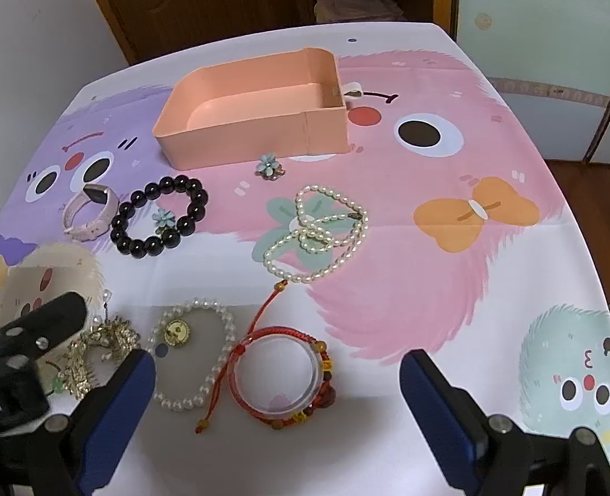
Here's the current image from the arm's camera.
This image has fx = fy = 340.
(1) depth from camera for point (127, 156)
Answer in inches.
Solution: 13.7
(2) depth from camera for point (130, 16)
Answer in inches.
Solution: 45.5
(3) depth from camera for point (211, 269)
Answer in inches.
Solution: 9.6
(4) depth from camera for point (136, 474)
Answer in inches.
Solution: 6.4
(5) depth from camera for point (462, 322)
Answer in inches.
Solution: 7.8
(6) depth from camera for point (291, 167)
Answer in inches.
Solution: 11.6
